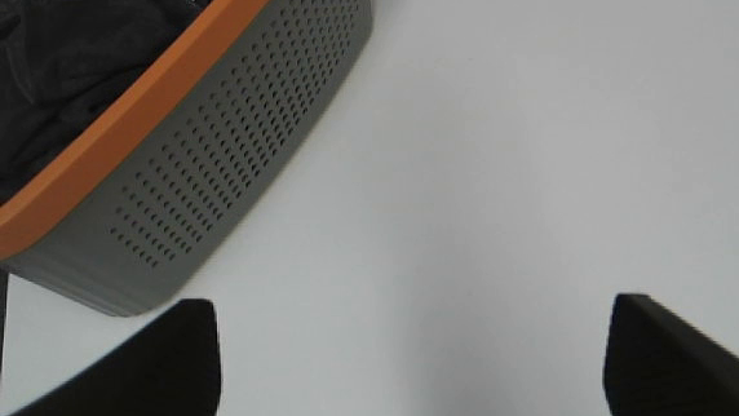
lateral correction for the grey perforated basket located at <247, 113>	left
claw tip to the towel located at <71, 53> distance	39.5cm
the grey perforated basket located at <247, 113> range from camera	42.0cm
